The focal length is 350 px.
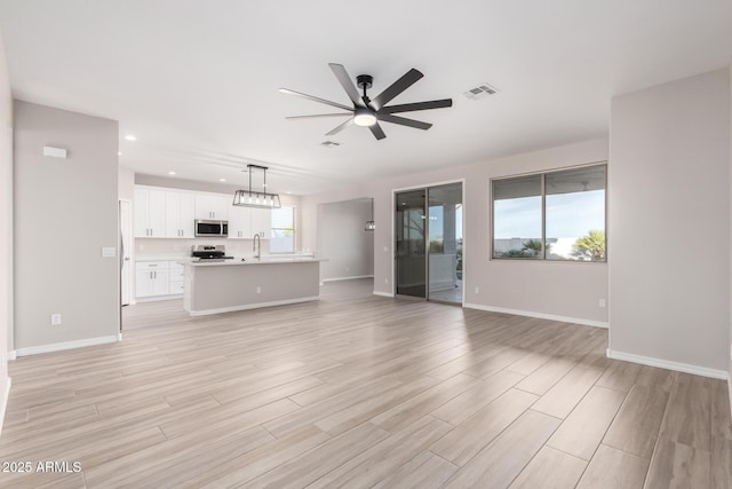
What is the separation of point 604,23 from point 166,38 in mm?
3115

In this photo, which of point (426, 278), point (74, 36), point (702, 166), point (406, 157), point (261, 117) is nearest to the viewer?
point (74, 36)

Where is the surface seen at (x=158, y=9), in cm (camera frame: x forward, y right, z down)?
(226, -135, -153)

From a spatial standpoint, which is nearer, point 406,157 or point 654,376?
point 654,376

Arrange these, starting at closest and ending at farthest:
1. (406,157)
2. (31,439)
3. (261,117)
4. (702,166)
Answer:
(31,439) < (702,166) < (261,117) < (406,157)

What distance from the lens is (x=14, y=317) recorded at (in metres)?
3.62

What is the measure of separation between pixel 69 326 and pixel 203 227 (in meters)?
4.36

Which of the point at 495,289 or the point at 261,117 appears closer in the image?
the point at 261,117

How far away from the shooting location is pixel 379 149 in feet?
18.1

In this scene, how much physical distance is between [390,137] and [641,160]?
9.46ft

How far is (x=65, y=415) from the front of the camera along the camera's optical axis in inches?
94.3

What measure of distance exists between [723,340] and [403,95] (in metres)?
3.63

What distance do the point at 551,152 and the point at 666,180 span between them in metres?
2.36

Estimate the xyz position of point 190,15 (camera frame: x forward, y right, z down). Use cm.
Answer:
(232, -117, -153)

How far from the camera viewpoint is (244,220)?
29.3 feet

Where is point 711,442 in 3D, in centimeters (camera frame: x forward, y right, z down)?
(209, 209, 119)

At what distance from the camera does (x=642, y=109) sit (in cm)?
342

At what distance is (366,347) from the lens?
399 cm

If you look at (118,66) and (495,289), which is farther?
(495,289)

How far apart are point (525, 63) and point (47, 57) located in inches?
155

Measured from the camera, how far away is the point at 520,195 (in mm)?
5938

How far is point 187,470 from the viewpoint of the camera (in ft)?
5.96

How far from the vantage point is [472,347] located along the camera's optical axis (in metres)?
3.99
